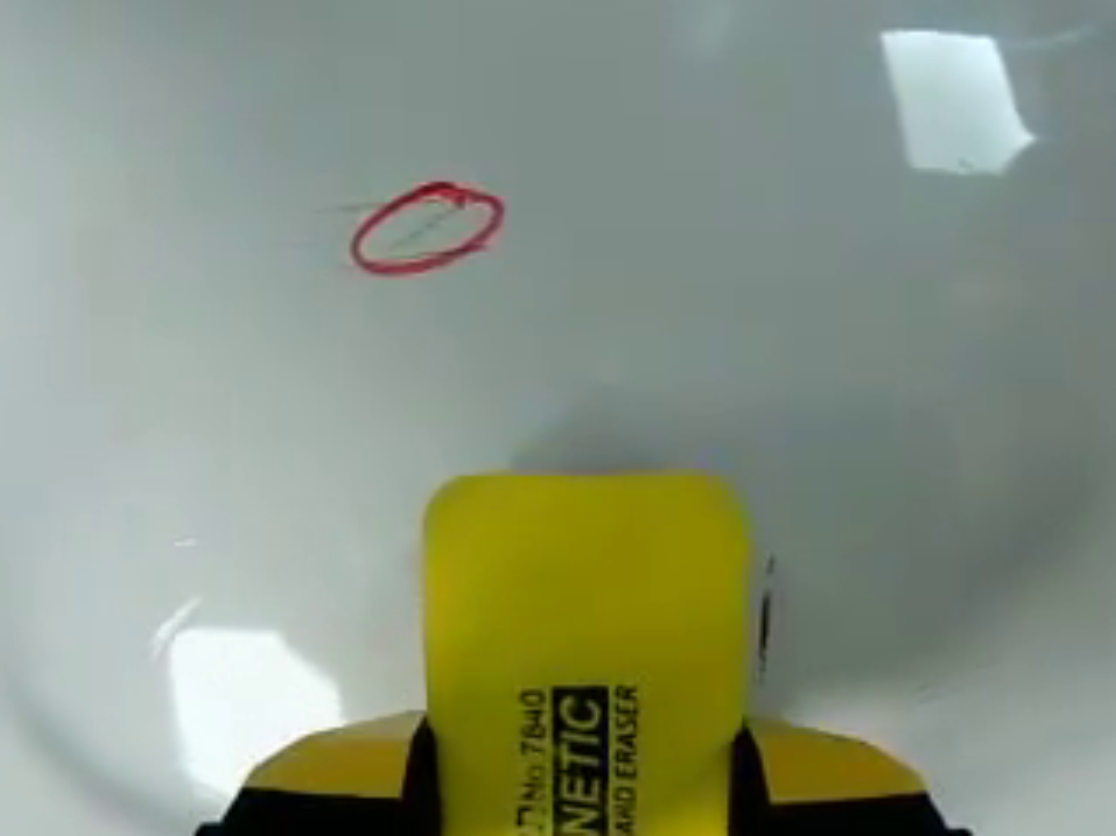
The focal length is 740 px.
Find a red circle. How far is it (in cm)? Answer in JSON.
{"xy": [428, 229], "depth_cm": 14.8}
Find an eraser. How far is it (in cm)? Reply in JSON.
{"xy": [589, 743], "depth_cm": 9.6}
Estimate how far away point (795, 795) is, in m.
0.080
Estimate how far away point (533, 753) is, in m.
0.095
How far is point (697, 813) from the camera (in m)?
0.093
